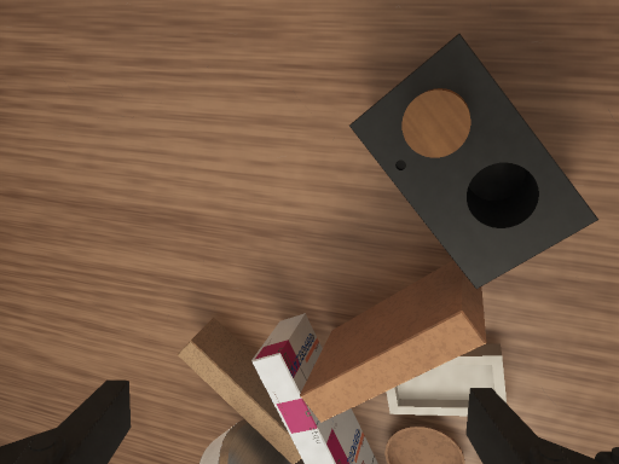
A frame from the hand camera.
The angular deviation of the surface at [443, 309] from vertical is 0°.
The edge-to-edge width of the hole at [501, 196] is 0.03 meters.
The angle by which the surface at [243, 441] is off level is 90°.
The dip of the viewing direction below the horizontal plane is 65°.
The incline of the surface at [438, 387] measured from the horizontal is 0°.
